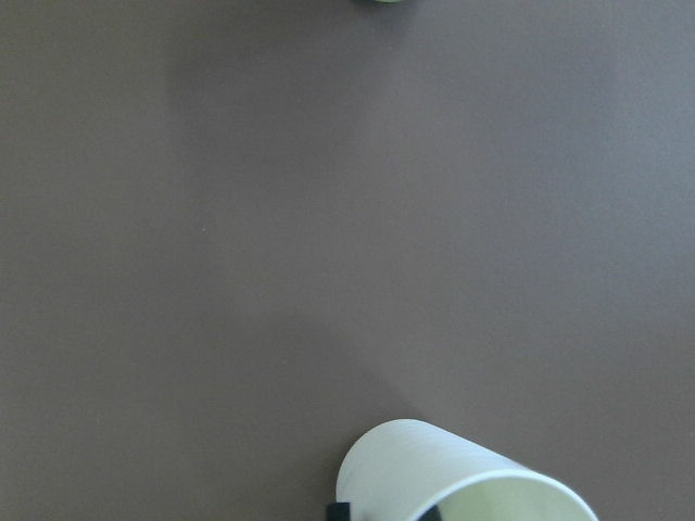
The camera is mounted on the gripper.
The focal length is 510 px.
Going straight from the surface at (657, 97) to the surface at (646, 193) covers 0.049 m.
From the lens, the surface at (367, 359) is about 0.224 m away.
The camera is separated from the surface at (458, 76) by 0.231 m.
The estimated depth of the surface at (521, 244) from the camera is 0.237 m.
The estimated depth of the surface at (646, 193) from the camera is 0.249 m.
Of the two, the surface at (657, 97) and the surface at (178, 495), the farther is the surface at (657, 97).
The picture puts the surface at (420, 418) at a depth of 0.228 m.
